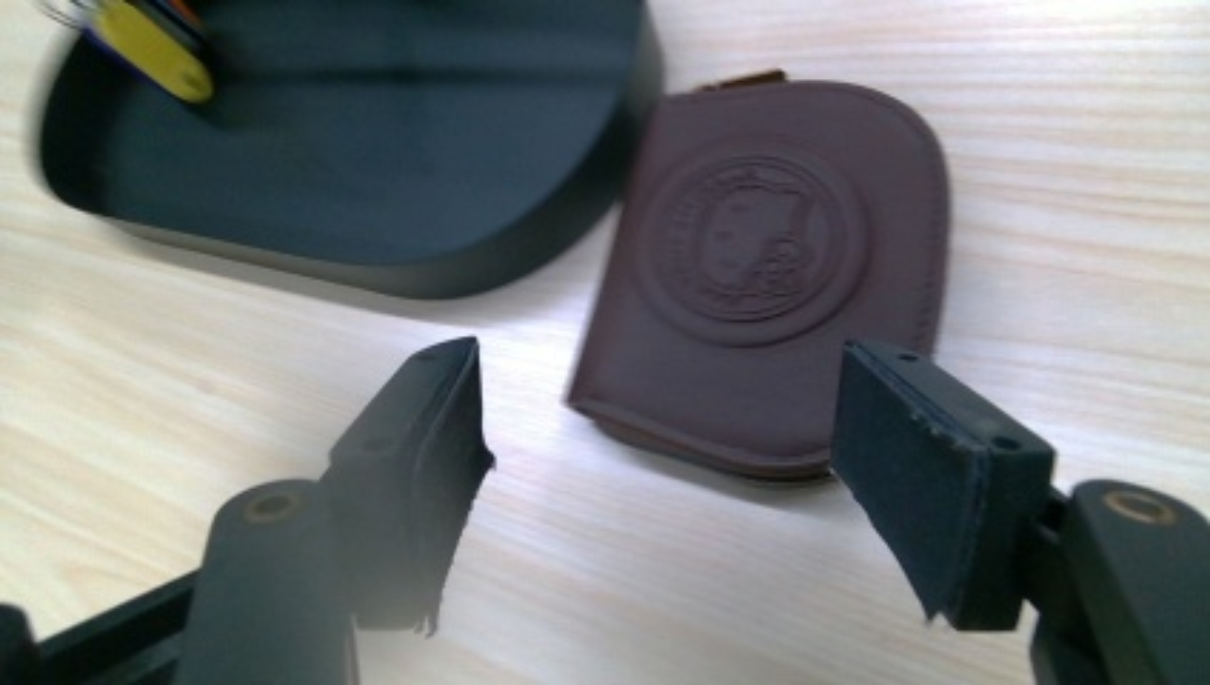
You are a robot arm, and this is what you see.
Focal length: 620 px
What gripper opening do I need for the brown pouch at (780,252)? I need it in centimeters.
8.2 cm

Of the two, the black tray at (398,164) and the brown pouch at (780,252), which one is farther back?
the black tray

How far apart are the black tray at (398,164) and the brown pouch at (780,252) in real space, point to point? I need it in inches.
6.1 in

